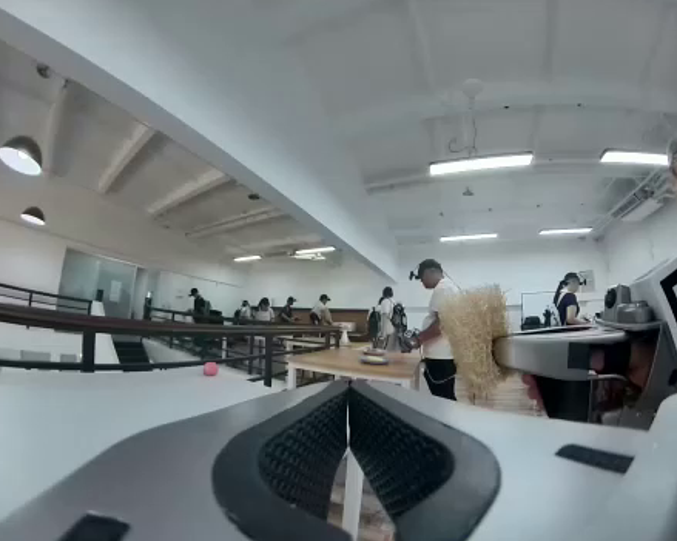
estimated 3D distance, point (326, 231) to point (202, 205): 3.95 metres.
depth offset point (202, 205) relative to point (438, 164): 2.64 metres.
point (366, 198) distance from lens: 4.06 metres.
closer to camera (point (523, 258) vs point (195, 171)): Point (195, 171).
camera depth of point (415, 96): 2.37 metres.
